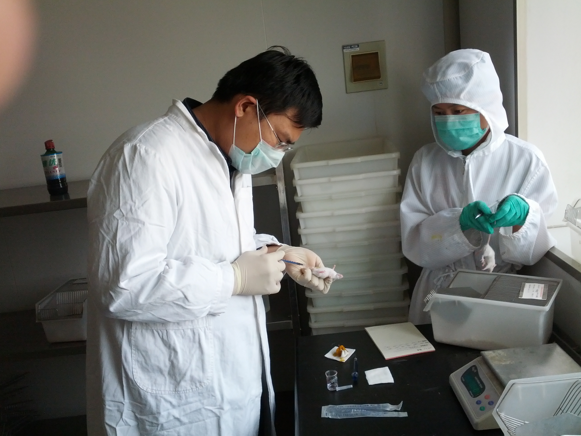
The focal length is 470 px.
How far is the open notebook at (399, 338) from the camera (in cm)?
129.8
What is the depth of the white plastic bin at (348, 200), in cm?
175.2
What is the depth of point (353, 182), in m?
1.73
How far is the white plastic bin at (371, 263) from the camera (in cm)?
182.0
